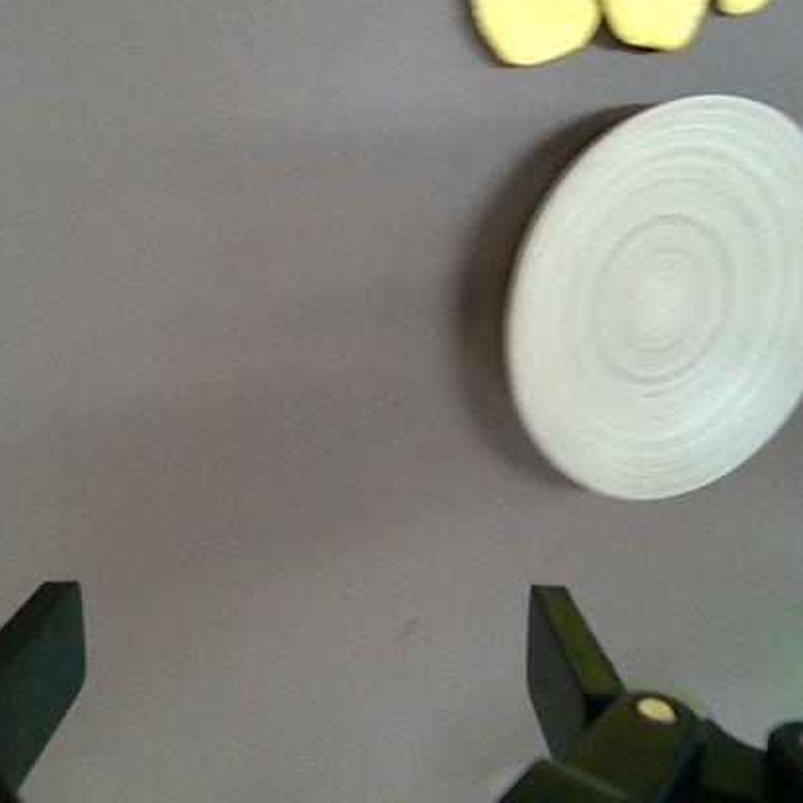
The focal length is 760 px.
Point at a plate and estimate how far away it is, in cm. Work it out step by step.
Pixel: (681, 297)
Endpoints: (579, 485), (768, 108)
Apparent span = √((768 - 579)² + (485 - 108)²) = 422 px
True span ≈ 29.7 cm
Distance = focal length × true span / apparent span = 760 × 29.7 / 422 = 53.5 cm
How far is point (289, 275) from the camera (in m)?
0.48
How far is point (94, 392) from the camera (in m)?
0.46
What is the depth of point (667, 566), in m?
0.67
